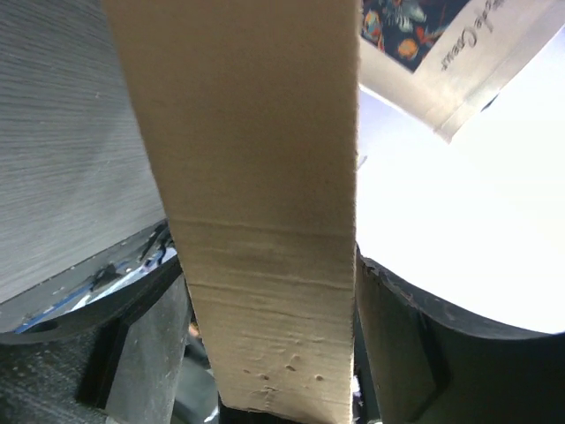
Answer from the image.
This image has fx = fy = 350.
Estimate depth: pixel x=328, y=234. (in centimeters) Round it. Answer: 9 cm
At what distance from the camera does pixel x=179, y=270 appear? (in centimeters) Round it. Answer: 11 cm
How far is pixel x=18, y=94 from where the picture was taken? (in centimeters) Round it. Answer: 14 cm
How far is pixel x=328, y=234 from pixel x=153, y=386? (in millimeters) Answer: 60 mm
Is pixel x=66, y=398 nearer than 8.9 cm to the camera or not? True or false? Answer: true
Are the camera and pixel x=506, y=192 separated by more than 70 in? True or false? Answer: false
